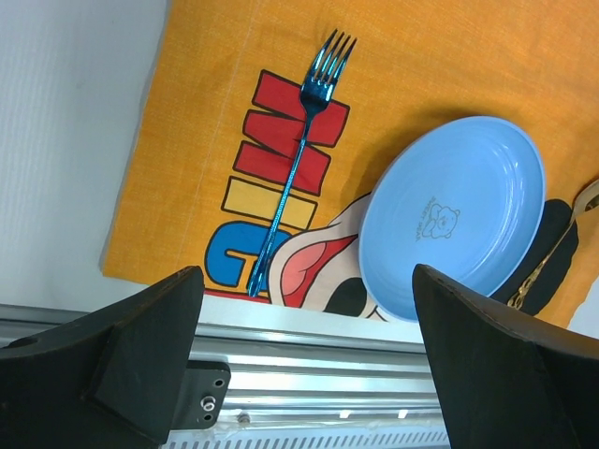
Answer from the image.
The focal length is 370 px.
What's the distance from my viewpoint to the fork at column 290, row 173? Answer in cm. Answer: 28.2
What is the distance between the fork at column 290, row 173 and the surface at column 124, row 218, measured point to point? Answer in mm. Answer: 124
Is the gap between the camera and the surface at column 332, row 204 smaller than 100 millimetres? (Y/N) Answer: N
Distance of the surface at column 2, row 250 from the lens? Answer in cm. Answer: 24.1
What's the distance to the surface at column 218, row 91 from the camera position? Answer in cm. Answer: 24.5
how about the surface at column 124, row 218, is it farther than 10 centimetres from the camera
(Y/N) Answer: Y
